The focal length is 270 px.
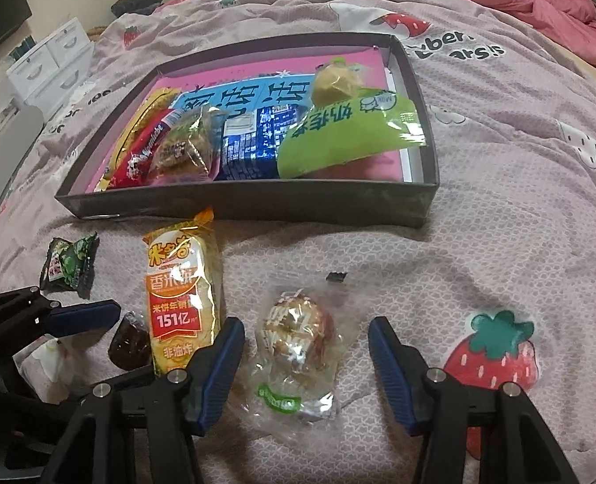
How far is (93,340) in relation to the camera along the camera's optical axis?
136 millimetres

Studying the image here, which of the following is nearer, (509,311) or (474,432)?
(474,432)

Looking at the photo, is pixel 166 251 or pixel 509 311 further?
pixel 166 251

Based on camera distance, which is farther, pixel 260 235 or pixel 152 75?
pixel 152 75

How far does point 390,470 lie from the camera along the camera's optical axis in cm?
7.7

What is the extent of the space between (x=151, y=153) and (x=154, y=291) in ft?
0.38

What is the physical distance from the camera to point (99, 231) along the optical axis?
0.18 metres

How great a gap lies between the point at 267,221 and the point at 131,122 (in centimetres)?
17.1

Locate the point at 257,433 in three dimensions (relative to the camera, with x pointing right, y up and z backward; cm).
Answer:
(-1.9, -8.6, -9.9)

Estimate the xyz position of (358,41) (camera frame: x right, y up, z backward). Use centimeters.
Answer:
(6.3, 22.0, -23.0)

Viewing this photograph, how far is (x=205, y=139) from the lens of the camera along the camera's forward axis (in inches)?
6.53

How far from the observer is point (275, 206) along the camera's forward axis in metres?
0.14

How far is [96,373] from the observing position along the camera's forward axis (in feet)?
0.41

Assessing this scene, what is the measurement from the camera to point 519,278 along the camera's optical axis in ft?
0.33

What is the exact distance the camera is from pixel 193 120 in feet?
0.56

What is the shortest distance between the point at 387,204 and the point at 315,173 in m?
0.04

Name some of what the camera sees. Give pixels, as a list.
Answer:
- clear-wrapped round snack (298, 337)

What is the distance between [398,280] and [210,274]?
9.2 centimetres
